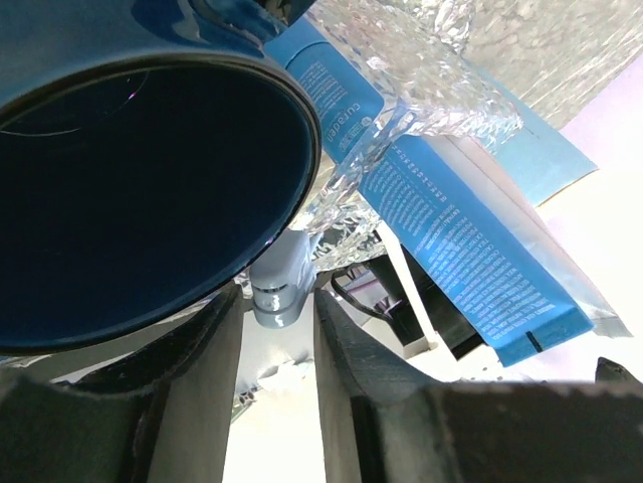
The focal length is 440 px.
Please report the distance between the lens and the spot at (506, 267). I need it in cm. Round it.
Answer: The camera is 12 cm from the spot at (506, 267).
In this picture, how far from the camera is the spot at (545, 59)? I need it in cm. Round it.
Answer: It's about 38 cm away.
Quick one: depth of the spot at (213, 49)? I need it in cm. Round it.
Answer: It's roughly 7 cm from the lens.
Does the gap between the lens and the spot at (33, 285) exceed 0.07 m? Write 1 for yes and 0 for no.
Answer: 1
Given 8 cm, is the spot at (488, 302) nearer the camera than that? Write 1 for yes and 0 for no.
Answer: 0
